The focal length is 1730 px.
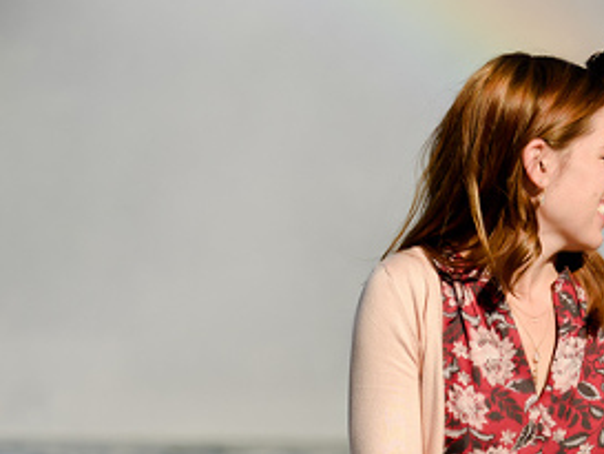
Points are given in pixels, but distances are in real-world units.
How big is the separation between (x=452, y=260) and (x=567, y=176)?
23 cm

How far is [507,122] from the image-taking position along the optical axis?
107 inches

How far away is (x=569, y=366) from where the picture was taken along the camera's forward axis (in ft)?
8.97

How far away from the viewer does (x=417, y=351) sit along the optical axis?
267 centimetres

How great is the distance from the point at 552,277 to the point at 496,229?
18cm

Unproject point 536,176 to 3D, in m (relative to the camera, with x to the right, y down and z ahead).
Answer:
(0.37, -0.08, 2.73)

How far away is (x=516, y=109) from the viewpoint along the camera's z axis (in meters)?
2.72

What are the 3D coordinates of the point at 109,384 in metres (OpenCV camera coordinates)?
(-2.64, 2.17, 23.99)

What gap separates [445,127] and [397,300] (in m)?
0.29

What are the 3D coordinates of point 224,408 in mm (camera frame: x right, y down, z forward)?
(-930, 2182, 20820)

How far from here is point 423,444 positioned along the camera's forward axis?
265cm

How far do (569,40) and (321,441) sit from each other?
346 inches

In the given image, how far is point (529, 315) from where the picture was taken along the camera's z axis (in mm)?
2791

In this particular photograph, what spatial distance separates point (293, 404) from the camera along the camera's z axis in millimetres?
20915

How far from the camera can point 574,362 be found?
2.74m

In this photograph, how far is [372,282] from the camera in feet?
8.89
